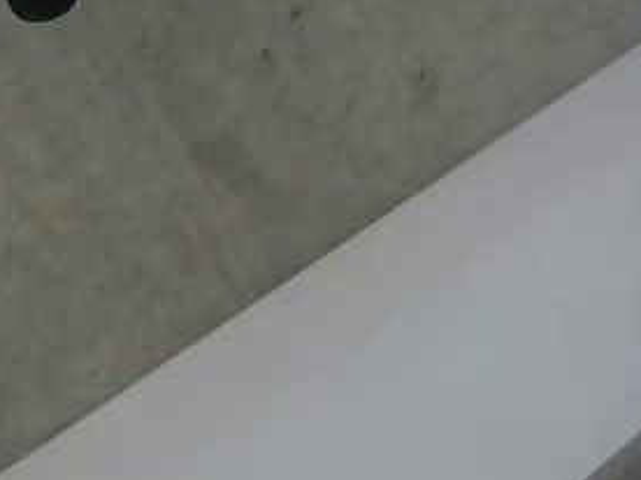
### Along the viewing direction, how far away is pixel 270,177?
About 68.4 cm.

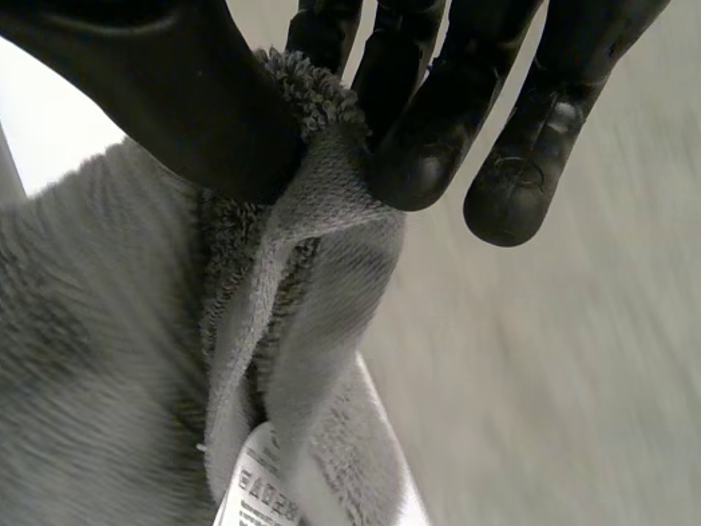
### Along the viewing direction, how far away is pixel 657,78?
About 49.8 cm.

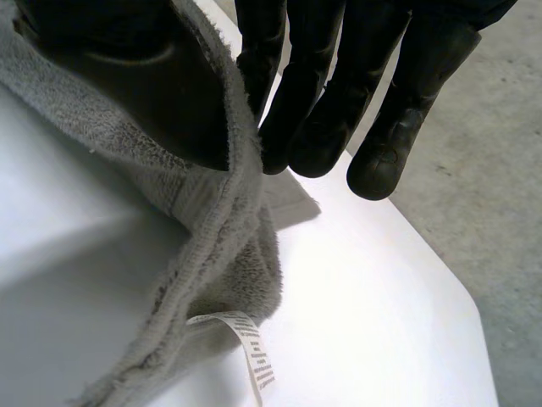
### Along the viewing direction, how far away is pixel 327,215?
About 38.5 cm.

